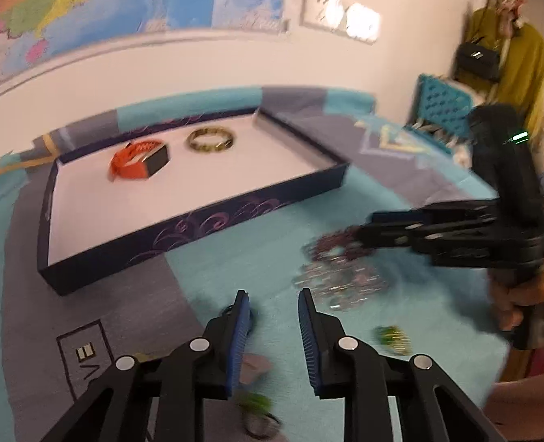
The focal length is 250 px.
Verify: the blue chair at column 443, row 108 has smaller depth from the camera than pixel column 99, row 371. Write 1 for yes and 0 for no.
0
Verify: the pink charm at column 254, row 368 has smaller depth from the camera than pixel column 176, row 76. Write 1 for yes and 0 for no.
1
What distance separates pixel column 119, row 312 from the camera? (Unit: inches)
4.9 in
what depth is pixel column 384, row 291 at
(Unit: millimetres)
161 mm
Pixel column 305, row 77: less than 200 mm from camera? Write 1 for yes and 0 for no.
0
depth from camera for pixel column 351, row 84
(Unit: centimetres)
50.3 cm
